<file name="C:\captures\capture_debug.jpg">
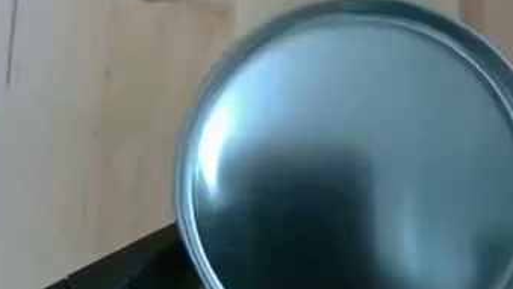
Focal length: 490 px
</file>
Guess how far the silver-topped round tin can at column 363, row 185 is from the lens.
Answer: 9.1 cm
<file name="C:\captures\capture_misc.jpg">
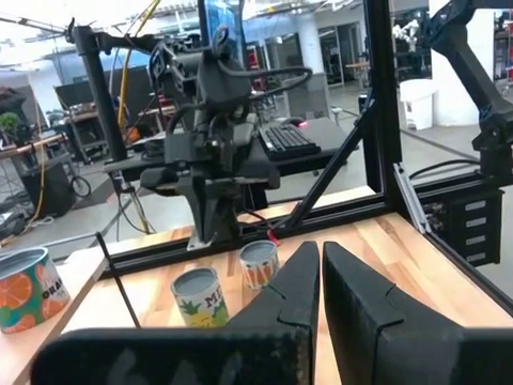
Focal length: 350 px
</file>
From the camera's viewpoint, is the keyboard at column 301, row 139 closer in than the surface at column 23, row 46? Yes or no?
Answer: Yes
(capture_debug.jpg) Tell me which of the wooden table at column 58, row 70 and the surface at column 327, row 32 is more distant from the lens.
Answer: The wooden table at column 58, row 70
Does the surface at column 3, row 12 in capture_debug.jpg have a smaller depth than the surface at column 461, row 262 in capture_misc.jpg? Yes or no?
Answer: Yes
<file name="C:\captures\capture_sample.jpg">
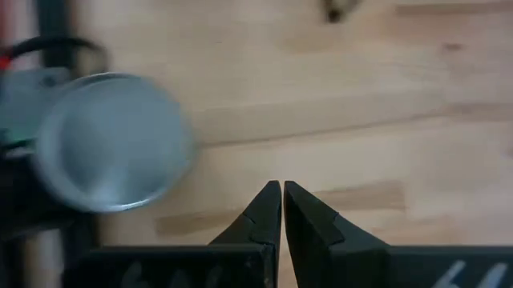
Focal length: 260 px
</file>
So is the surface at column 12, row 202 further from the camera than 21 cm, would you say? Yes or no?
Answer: No
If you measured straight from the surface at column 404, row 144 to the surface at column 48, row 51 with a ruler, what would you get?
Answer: 32.1 cm
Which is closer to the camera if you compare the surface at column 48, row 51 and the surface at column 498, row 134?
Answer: The surface at column 48, row 51
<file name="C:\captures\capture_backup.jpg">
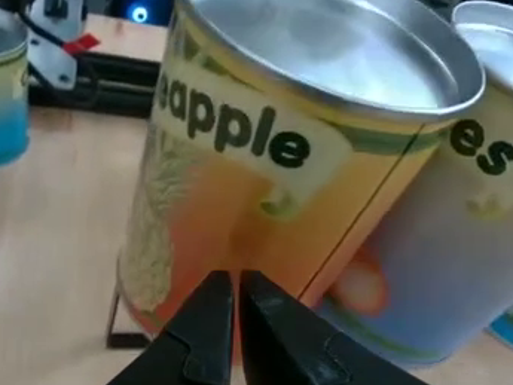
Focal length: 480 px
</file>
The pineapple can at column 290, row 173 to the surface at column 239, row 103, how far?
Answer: 1.6 cm
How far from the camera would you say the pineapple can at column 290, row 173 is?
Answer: 9.3 cm
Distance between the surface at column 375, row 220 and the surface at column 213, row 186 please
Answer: 3.9 cm
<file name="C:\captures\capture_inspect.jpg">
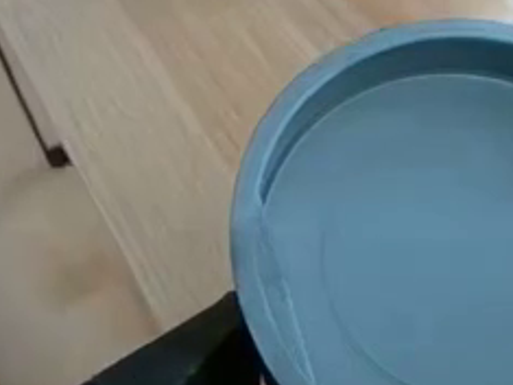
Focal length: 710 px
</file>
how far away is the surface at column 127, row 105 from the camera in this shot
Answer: 18.0 cm
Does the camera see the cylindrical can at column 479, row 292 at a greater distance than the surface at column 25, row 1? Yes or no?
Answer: No
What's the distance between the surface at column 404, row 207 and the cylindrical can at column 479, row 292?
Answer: 1.6 cm
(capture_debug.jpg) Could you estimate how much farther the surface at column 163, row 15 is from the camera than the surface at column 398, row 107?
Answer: 10.2 cm
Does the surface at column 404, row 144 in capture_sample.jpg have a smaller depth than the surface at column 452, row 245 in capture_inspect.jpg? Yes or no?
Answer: No
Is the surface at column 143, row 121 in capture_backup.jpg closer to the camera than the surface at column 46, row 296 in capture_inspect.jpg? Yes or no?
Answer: No
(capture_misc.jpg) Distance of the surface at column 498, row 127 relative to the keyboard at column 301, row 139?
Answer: 58.7 cm
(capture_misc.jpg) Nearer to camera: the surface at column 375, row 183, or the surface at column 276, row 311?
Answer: The surface at column 276, row 311
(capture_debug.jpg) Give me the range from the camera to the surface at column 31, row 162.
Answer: 18.9 cm
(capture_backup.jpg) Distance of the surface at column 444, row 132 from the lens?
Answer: 10.1 cm
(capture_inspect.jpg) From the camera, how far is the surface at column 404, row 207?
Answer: 9.7 cm
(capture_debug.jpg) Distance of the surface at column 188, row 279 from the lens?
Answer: 9.9 cm
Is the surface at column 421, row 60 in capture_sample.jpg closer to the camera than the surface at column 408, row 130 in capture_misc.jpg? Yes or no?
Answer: Yes
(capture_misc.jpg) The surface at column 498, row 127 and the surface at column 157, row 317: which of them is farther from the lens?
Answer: The surface at column 498, row 127
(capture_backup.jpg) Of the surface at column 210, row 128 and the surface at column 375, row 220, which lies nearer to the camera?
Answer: The surface at column 210, row 128
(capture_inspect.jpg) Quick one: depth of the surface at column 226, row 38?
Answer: 19.2 cm
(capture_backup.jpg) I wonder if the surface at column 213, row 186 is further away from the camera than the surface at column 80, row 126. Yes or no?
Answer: No
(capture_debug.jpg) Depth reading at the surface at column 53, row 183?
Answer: 18.7 cm
